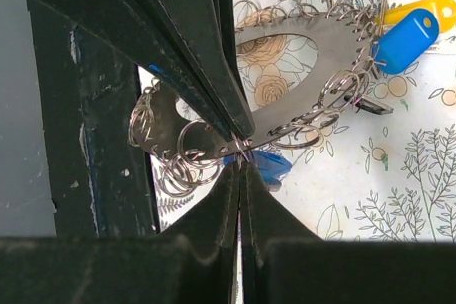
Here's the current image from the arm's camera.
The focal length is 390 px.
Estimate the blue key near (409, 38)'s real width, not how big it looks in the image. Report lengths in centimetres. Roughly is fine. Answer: 2
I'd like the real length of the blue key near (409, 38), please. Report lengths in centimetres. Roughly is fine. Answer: 4
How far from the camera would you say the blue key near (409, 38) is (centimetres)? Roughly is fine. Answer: 22
